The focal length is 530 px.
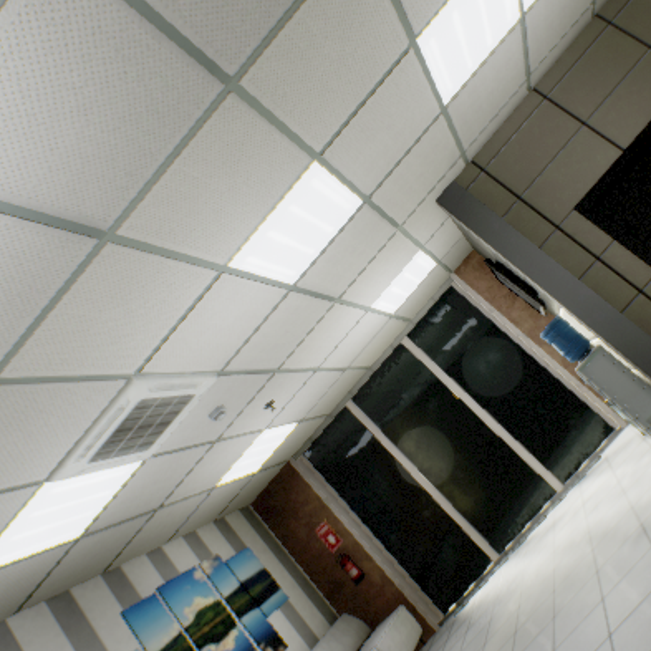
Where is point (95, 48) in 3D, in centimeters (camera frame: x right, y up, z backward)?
(-87, 108, -211)

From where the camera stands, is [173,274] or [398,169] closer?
[173,274]

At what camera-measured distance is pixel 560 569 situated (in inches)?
192

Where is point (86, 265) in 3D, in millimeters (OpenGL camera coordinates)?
(-1206, 333, -2961)

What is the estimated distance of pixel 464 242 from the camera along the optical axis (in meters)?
7.38

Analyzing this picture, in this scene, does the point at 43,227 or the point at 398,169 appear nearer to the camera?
the point at 43,227

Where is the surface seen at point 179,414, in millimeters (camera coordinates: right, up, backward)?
(-1185, -723, -4848)

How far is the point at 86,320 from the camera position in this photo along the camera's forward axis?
3.26 metres

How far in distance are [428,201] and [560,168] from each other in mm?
1401

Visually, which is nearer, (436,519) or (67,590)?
(67,590)

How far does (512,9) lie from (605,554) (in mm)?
4402

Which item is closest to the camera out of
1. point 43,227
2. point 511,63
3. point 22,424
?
point 43,227

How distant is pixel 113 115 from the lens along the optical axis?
237cm

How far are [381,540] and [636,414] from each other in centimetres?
481

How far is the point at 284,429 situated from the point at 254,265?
13.2ft

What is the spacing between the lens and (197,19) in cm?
227

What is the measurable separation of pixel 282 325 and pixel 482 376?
13.4 feet

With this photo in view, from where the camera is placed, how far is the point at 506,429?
25.6 ft

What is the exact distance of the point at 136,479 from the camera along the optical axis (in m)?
5.35

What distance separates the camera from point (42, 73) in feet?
6.78

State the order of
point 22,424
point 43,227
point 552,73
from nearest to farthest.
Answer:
point 43,227, point 22,424, point 552,73

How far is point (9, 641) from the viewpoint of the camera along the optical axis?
547cm

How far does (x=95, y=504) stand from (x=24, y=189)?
3.51m
